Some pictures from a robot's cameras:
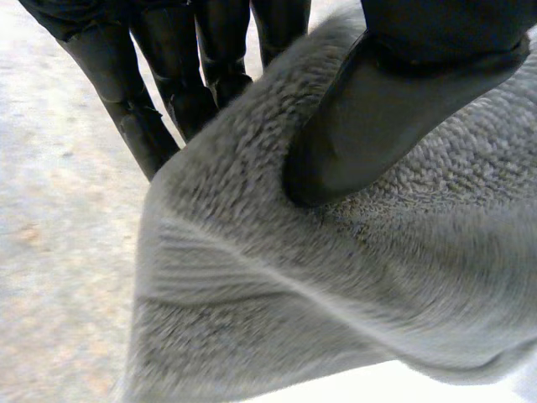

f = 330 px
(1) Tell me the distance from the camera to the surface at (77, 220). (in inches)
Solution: Looks like 21.5 in.
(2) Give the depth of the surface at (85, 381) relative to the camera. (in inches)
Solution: Estimated at 20.9 in.
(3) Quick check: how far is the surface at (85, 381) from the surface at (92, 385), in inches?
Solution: About 0.5 in, straight-line.
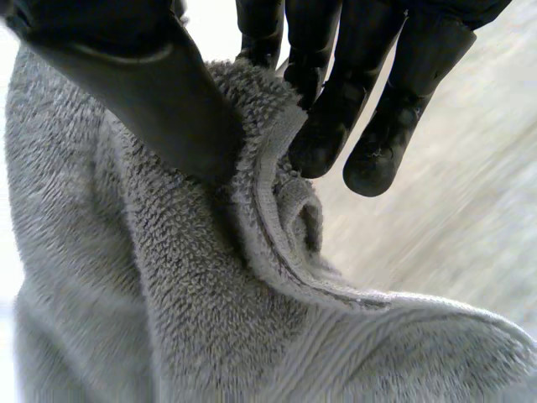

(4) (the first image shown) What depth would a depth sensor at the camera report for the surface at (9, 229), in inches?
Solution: The camera is 19.8 in from the surface at (9, 229).
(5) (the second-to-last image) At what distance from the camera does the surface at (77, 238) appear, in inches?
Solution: The depth is 21.4 in.
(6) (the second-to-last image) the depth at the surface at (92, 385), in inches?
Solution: About 21.0 in from the camera.
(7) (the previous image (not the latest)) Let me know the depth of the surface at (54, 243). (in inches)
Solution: I'd say 20.8 in.
